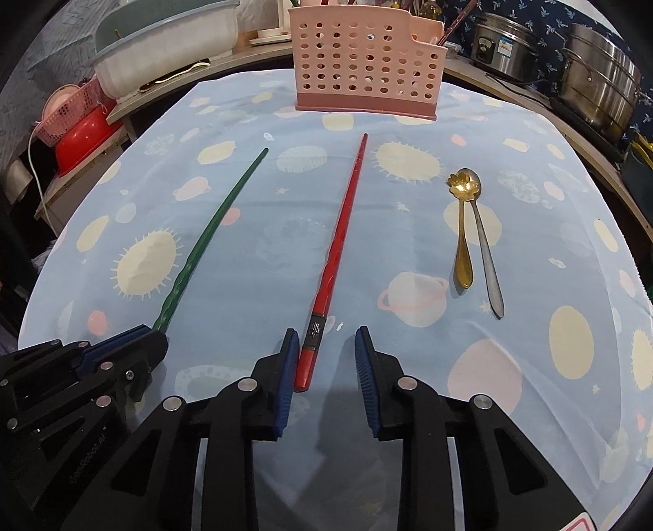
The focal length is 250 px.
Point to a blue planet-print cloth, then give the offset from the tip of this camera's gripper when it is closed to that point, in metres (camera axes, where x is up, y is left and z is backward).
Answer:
[286, 253], offset (0.050, 0.027, -0.027)

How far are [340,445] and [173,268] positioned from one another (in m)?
0.153

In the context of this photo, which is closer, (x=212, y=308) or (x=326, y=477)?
(x=326, y=477)

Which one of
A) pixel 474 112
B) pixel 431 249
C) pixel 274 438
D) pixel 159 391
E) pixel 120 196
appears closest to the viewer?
pixel 274 438

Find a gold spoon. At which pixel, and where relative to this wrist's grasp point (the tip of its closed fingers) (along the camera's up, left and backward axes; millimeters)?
(461, 229), offset (69, -95, -34)

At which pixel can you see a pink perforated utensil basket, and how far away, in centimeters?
(367,70), 22.2 centimeters

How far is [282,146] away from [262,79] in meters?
0.277

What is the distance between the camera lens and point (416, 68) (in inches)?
8.14

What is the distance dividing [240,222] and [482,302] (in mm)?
171

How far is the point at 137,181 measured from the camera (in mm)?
224

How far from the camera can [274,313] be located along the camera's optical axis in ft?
0.444

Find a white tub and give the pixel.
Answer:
[163, 49]

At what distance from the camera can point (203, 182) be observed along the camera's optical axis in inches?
8.10

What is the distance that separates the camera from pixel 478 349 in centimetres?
11.6

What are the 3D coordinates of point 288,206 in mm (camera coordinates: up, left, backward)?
(50, 29, -180)

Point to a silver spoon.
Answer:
[484,241]

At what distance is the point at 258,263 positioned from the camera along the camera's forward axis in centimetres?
15.4

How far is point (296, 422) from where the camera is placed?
10.3 cm

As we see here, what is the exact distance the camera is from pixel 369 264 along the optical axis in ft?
0.491

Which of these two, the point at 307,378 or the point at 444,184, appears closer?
the point at 307,378

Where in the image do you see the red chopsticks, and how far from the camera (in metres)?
[343, 229], 0.163 metres

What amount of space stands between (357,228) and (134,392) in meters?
0.174

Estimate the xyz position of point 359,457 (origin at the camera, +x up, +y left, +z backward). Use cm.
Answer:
(-8.3, -1.4, -9.3)
